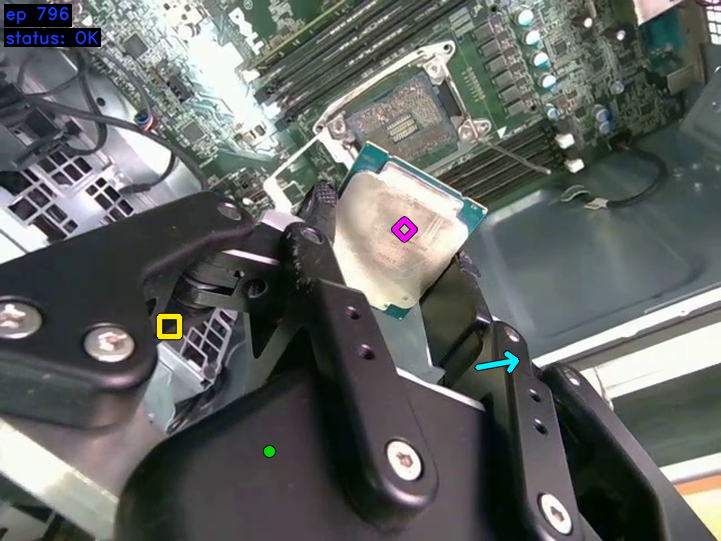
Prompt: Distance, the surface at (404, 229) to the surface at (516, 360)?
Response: My estimate is 0.054 metres.

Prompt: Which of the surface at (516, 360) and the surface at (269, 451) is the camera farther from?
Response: Probably the surface at (516, 360).

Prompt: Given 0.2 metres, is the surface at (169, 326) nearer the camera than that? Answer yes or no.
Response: yes

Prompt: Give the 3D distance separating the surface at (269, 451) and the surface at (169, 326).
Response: It comes to 0.044 metres.

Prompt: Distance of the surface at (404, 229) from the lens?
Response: Depth: 0.142 metres.

